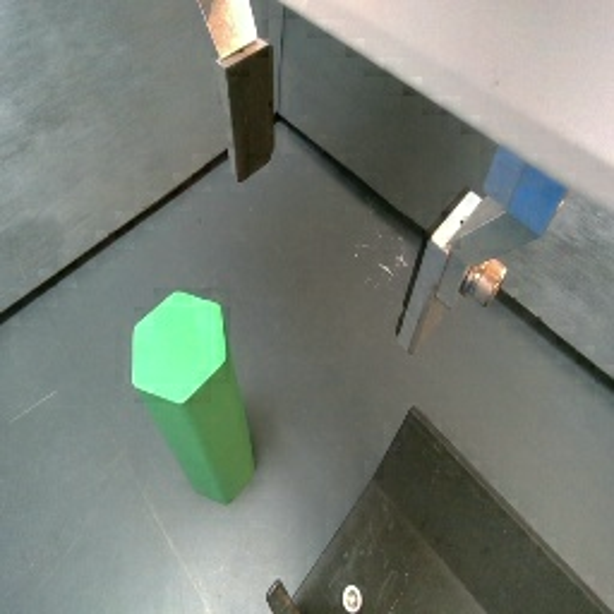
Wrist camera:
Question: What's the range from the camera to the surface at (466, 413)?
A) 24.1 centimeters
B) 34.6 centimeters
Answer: A)

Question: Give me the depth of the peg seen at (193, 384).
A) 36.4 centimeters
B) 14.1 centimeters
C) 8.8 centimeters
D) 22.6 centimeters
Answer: B)

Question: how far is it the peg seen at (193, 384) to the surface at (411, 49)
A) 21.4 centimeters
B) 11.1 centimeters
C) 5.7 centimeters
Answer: B)

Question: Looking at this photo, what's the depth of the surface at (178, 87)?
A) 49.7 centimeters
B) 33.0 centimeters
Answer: B)

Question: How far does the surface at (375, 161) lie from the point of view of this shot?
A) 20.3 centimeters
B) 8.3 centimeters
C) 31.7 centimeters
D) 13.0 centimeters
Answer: C)

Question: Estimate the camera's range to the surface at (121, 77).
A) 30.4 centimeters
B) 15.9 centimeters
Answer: A)

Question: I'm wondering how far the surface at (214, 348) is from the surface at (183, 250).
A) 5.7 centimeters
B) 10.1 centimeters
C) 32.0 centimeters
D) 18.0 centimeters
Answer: D)

